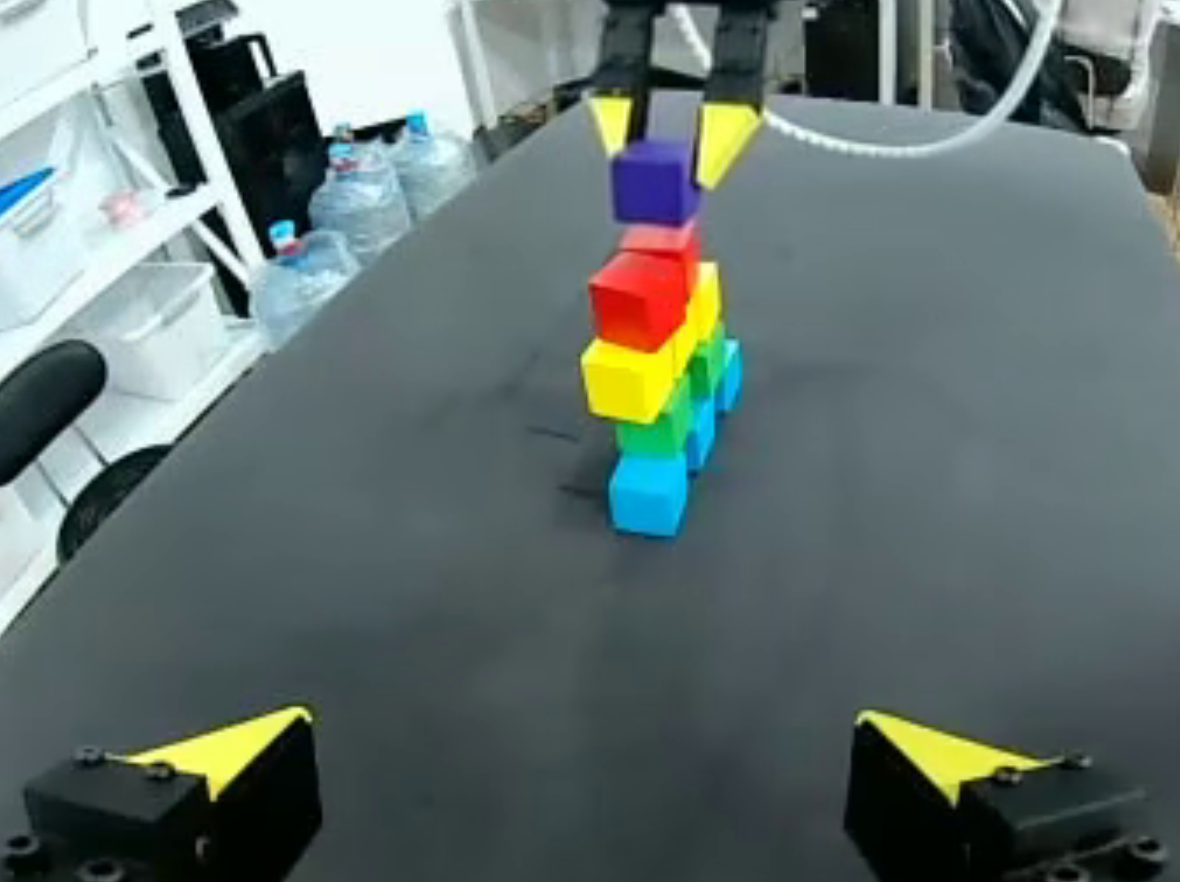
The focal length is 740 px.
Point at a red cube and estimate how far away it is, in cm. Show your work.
Position in the image: (635, 288)
Edges: (593, 301), (684, 301)
Apparent size = 684 − 593 = 91 px
True size ≈ 4.0 cm
Depth = focal length × true size ÷ apparent size = 740 × 4.0 ÷ 91 = 32.5 cm
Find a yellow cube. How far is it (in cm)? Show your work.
Position in the image: (628, 383)
Edges: (586, 383), (677, 379)
Apparent size = √((677 − 586)² + (383 − 379)²) = 91 px
True size ≈ 4.0 cm
Depth = focal length × true size ÷ apparent size = 740 × 4.0 ÷ 91 = 32.5 cm
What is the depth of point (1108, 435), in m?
0.35
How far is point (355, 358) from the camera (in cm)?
51.8
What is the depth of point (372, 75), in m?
2.44
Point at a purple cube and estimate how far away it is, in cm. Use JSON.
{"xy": [653, 176], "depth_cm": 28.8}
